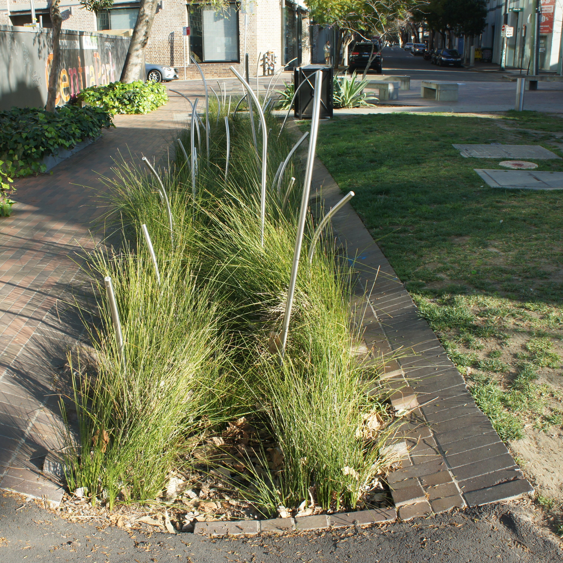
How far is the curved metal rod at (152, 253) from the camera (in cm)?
354.9
